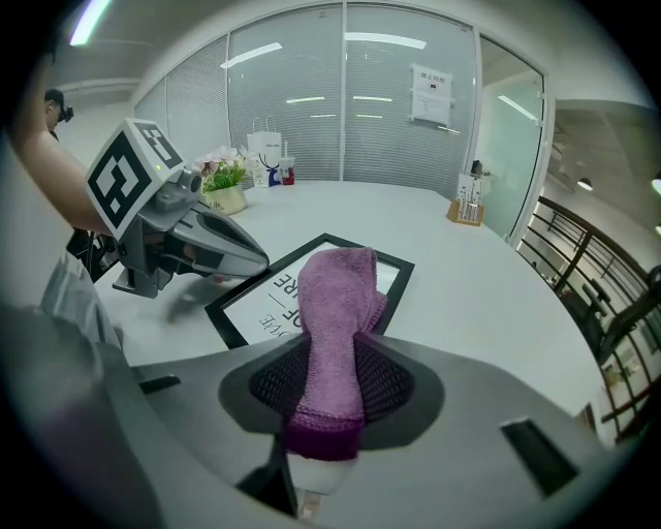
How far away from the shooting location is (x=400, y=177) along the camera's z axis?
1.244 m

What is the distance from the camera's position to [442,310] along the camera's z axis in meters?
0.146

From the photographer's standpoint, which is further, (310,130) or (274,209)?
(310,130)

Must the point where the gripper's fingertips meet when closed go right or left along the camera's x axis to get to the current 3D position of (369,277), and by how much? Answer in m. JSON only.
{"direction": "right", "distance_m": 0.037}

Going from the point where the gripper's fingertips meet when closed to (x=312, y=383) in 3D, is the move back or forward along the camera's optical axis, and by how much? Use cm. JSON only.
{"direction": "back", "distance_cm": 1.9}

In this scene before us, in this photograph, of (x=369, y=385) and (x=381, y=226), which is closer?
(x=369, y=385)

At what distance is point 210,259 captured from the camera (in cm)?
12.7

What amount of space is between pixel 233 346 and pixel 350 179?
149.4 centimetres

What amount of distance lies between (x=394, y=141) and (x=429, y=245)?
1.313 meters

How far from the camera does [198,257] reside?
12.0 centimetres

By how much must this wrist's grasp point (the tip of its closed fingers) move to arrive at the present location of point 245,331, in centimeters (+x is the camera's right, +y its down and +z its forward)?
(-7.2, 1.2, 1.7)

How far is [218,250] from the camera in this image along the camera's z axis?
12.7 cm

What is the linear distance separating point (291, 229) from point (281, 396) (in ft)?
0.916

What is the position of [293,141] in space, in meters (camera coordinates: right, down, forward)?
(-0.357, -1.083, 1.203)

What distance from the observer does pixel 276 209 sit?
0.426m

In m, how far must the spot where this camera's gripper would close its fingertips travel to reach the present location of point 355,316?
0.026

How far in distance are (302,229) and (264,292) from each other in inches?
6.72

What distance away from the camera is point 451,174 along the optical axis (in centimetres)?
112.2

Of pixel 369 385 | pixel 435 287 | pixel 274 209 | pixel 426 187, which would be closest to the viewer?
pixel 369 385

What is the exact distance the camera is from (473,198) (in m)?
0.336

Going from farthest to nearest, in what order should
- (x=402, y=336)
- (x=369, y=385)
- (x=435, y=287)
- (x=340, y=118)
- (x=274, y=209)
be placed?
(x=340, y=118), (x=274, y=209), (x=435, y=287), (x=402, y=336), (x=369, y=385)

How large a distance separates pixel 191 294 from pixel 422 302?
285 mm

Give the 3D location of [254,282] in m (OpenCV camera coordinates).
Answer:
(-0.092, 0.027, 0.172)

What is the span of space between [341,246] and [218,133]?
204.1 cm

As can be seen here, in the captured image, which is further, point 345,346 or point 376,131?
point 376,131

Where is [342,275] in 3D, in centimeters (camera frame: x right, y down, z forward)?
(0.8, 1.3, 12.4)

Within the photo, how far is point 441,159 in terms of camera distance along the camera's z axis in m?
1.072
